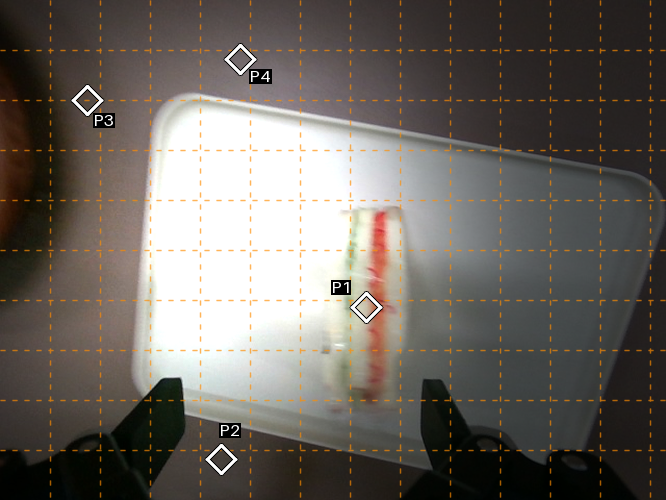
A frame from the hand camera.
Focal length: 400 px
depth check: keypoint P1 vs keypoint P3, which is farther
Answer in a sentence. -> The more distant is keypoint P3.
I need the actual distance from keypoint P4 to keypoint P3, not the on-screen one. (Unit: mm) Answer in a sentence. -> They're about 130 mm apart.
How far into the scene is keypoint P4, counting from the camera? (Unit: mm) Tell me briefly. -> 305 mm from the camera.
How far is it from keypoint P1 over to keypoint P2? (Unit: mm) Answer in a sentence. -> I'd say 229 mm.
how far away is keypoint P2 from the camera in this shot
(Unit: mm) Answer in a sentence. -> It's about 371 mm away.
